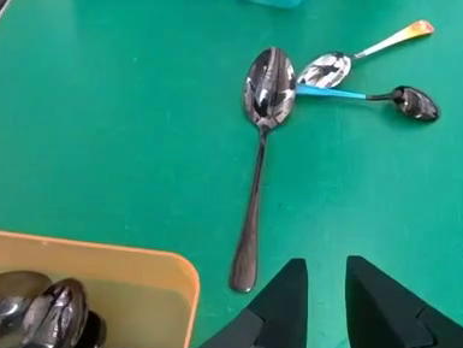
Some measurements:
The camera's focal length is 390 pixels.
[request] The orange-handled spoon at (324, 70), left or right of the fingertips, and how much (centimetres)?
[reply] Close to 2.7 cm to the right.
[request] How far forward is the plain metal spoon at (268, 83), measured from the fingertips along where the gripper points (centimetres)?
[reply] 23.7 cm ahead.
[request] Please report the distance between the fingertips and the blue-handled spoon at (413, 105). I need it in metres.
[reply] approx 0.293 m
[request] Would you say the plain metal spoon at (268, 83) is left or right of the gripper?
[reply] Left, I think.
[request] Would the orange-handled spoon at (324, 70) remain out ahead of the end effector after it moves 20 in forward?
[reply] No
